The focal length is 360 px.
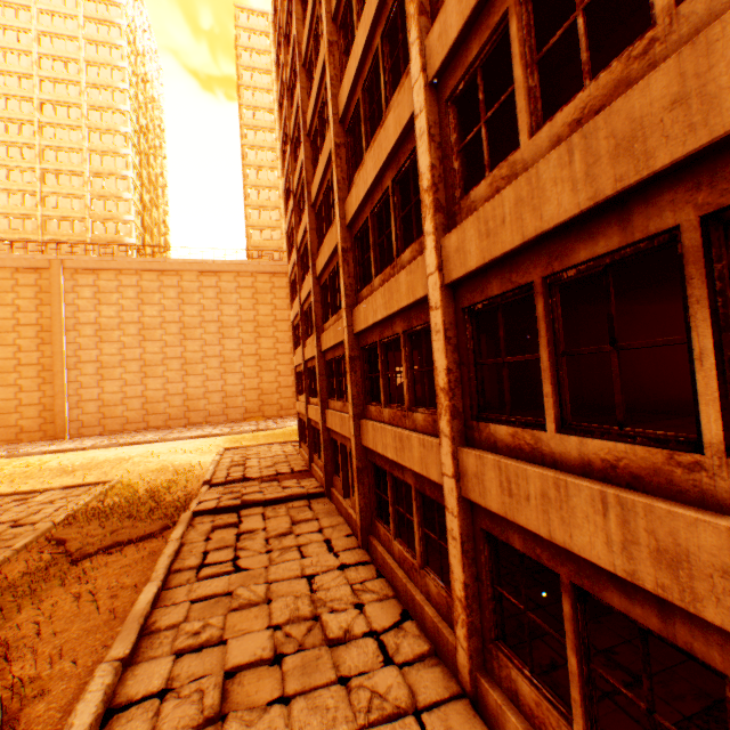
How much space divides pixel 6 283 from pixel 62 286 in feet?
15.7

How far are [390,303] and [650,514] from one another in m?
5.44

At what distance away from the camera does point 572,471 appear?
348cm

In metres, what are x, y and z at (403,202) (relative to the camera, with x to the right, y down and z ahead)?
(0.99, -4.23, 9.50)

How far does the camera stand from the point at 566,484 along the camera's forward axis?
3.38 metres

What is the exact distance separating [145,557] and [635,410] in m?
14.0

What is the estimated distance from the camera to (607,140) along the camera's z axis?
2830 mm

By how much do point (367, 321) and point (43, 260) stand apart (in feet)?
146

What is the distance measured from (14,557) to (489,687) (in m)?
15.2

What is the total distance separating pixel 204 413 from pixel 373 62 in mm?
39562

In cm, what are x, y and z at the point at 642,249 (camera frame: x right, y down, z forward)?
(213, -89, 280)

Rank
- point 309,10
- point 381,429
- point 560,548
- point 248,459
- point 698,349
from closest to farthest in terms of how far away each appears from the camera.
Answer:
point 698,349 → point 560,548 → point 381,429 → point 309,10 → point 248,459

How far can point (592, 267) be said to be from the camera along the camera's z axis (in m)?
3.22

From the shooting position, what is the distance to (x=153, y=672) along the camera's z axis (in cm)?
589

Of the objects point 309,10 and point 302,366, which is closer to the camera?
point 309,10

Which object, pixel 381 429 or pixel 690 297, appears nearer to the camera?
pixel 690 297

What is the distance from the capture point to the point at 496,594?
5012mm

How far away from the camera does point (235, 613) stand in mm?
7305

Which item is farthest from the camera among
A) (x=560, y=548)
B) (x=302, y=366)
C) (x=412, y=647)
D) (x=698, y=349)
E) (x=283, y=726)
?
(x=302, y=366)

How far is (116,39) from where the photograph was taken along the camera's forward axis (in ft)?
161

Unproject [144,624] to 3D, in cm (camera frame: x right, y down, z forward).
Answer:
(-425, 500, 704)

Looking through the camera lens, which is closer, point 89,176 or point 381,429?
point 381,429

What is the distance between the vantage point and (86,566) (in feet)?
35.4
